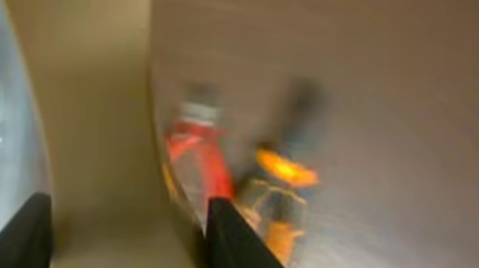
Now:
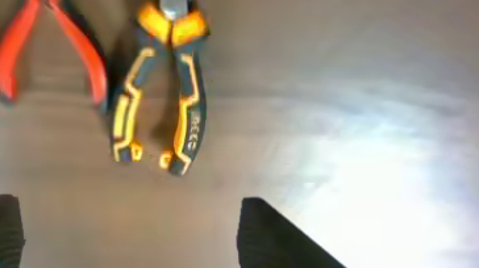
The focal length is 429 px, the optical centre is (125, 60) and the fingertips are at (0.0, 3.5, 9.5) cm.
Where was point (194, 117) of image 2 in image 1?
[296, 243]
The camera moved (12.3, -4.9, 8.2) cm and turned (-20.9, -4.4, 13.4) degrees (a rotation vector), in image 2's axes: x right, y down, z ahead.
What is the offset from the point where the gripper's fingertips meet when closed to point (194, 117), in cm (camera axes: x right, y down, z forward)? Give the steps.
Same point in image 1: (296, 243)
Lens distortion: small
Corrected for the turn = (296, 243) rotated by (20.9, 4.4, -13.4) degrees = (342, 35)
Shift in x = 342 − 194 = 148 px
Pixels from centre = 342 − 125 = 217 px
Depth = (focal length × move right − pixels from centre × move ahead) / shift = (429 × 12.3 − 217 × 8.2) / 148 = (5276.7 − 1779.4) / 148 = 3497.3 / 148 = 23.6 cm
Right of the camera = (x − centre x) × depth / focal length = (194 − 125) × 23.6 / 429 = 3.8 cm
Down from the camera = (y − centre y) × depth / focal length = (117 − 60) × 23.6 / 429 = 3.1 cm
Offset = (right, down, depth) − fingertips = (3.8, 3.1, 23.6) − (0.0, 3.5, 9.5) = (3.8, -0.4, 14.1) cm
Is that point where the fingertips would close? no
